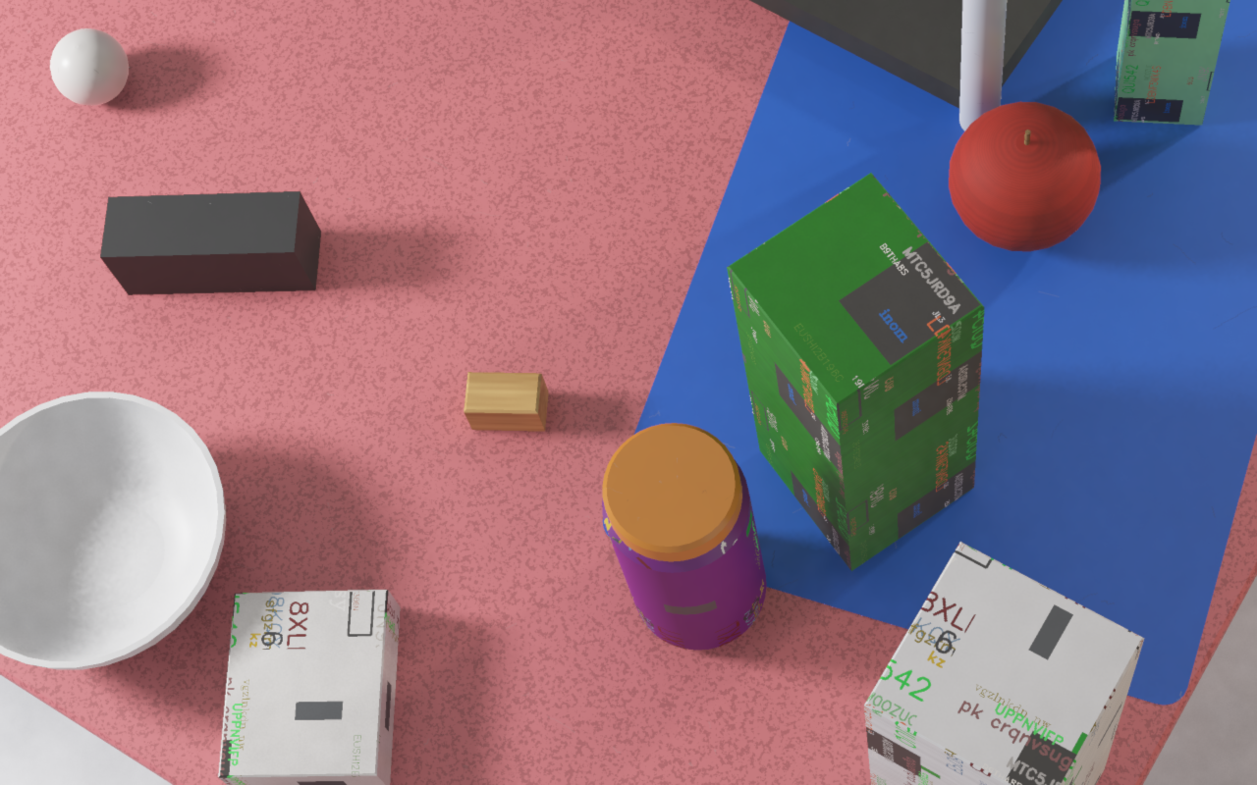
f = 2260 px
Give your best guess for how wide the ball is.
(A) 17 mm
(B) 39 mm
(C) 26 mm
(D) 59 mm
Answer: B
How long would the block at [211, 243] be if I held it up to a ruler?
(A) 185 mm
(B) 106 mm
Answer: B
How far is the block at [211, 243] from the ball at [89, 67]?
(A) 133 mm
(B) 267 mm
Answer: A
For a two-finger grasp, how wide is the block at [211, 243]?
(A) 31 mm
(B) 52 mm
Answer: B
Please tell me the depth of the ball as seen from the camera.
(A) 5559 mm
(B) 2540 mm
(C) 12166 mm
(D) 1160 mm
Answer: D
